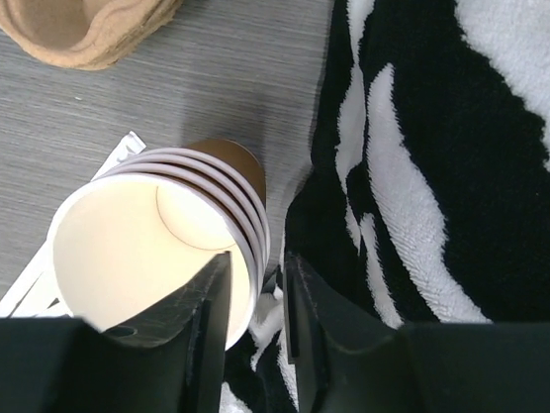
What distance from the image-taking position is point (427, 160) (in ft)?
0.42

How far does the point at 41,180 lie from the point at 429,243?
0.28 m

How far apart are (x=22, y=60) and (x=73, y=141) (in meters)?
0.06

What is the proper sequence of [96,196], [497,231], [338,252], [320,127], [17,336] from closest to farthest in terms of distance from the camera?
[17,336], [497,231], [96,196], [338,252], [320,127]

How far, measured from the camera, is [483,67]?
11.8 centimetres

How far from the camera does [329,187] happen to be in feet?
0.78

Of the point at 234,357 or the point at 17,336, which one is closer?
the point at 17,336

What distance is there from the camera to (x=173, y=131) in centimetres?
26.4

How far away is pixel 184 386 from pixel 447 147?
0.347 feet

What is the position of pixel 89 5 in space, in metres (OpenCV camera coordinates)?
(-0.106, -0.115, 0.220)

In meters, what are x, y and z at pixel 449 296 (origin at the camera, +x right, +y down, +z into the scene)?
(0.055, 0.029, 0.123)

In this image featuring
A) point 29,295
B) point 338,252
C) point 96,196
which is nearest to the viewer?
point 96,196

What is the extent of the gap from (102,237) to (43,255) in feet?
0.56

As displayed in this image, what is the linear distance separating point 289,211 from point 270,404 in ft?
0.37

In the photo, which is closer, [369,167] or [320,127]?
[369,167]

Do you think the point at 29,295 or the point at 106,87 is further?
the point at 29,295

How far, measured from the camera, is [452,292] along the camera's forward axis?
0.12 m

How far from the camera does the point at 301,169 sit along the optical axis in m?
0.27

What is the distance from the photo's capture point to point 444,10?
130mm

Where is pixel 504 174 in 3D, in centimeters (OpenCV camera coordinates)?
(6.7, -0.9, 11.4)

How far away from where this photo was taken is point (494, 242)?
0.375 feet

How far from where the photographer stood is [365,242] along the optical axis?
0.553 feet

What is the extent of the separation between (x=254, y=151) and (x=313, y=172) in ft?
0.14
